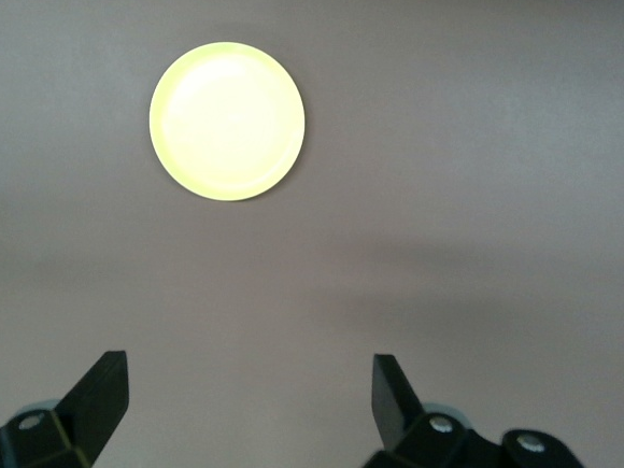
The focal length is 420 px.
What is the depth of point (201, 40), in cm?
50.1
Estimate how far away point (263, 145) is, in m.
0.51
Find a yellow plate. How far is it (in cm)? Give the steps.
Pixel: (226, 104)
Edge pixels: (227, 42), (227, 199)
Span in pixels = 199 − 42 = 157 px
Actual span ≈ 18.7 cm
Depth = focal length × actual span / span in pixels = 420 × 18.7 / 157 = 50.0 cm
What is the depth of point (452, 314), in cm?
54.6
